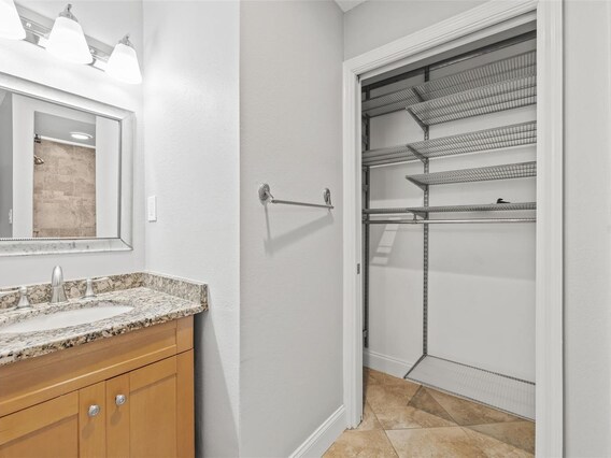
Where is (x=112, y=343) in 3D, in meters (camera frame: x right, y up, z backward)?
(-0.64, -0.38, -0.99)

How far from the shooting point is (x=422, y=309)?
2189 millimetres

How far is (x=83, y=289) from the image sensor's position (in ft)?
4.43

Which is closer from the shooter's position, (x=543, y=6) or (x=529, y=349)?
(x=543, y=6)

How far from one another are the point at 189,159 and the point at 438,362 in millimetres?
2018

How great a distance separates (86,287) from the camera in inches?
53.2

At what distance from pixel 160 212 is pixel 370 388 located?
5.94 ft

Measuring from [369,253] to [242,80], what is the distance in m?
1.66

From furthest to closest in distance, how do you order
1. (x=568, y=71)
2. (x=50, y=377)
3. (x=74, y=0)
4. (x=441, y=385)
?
(x=441, y=385)
(x=74, y=0)
(x=568, y=71)
(x=50, y=377)

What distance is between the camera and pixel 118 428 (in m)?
1.00

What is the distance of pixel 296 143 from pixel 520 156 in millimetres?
1402

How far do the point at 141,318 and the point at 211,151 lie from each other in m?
0.68

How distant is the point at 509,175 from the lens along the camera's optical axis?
5.92 ft

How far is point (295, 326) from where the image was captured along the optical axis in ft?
4.53

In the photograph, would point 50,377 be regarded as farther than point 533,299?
No

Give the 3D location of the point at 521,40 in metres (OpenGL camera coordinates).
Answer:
(1.23, 1.08, -1.75)

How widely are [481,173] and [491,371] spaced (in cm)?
126

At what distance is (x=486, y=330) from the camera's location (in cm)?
196

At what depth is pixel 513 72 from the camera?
173cm

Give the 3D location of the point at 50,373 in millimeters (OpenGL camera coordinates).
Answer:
(-742, -420, -862)

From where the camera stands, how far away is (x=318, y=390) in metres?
1.53

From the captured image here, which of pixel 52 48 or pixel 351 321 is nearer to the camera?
pixel 52 48

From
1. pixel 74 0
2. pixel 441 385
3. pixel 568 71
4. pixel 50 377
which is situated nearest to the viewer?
pixel 50 377
